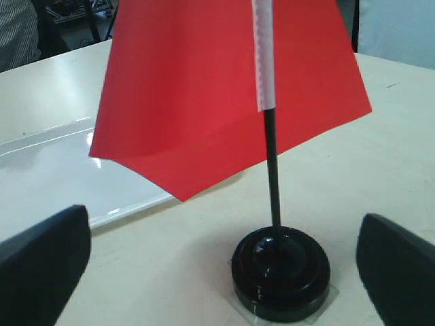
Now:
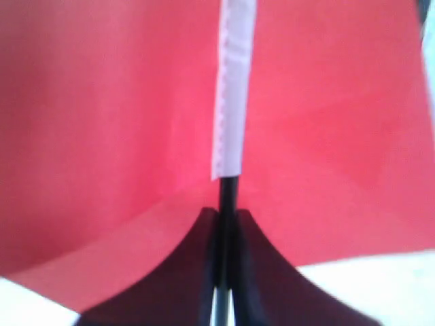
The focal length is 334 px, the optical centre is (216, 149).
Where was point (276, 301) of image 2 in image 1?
on the gripper
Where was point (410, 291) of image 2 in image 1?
[381, 98]
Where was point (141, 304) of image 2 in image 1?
on the gripper
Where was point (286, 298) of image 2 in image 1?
on the gripper
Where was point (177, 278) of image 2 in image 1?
on the gripper
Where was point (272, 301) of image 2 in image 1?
on the gripper
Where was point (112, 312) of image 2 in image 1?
on the gripper
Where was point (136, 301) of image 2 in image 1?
on the gripper
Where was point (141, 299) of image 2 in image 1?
on the gripper
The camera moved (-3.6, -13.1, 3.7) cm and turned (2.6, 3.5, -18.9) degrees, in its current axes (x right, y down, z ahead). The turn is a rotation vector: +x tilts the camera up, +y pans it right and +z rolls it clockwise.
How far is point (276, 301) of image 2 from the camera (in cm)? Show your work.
Match in image 1: it moves with the camera, so can't triangulate
Estimated depth: about 6.2 cm
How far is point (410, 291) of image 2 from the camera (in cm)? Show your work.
Match in image 1: (381, 98)
Lens distortion: small
Without the rotation = (381, 98) rotated by (-2.6, -3.5, 18.9) degrees = (361, 165)
Shift in y = 165 - 291 = -126 px
Pixels from centre = 165 - 149 = 16 px
Depth = (focal length * move down - pixels from centre * move ahead) / shift = (334 * (-13.1) - 16 * 3.7) / (-126) = (-4375.4 - 59.2) / (-126) = -4434.6 / (-126) = 35.2 cm
